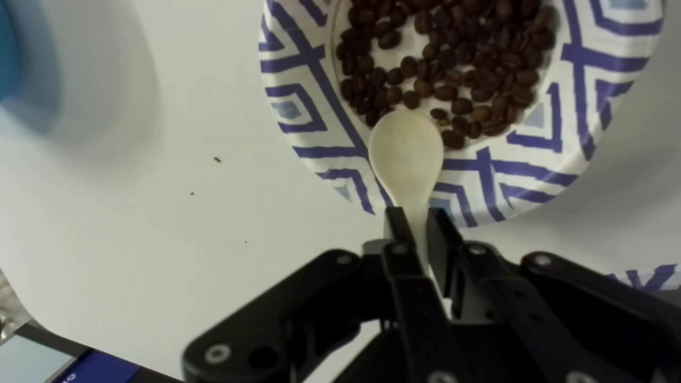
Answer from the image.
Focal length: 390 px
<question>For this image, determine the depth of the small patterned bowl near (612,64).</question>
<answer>In camera coordinates, the small patterned bowl near (612,64) has a depth of 13.4 centimetres.</answer>
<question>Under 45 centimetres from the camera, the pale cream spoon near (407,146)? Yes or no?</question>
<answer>yes</answer>
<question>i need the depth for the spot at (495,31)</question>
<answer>From the viewpoint of this photo, the spot at (495,31) is 16.3 centimetres away.</answer>
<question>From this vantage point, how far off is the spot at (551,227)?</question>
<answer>The spot at (551,227) is at a depth of 20.2 centimetres.</answer>
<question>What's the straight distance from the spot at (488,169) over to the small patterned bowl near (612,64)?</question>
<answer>As the crow flies, the spot at (488,169) to the small patterned bowl near (612,64) is 6.0 centimetres.</answer>
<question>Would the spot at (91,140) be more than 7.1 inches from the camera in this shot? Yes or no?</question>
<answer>yes</answer>
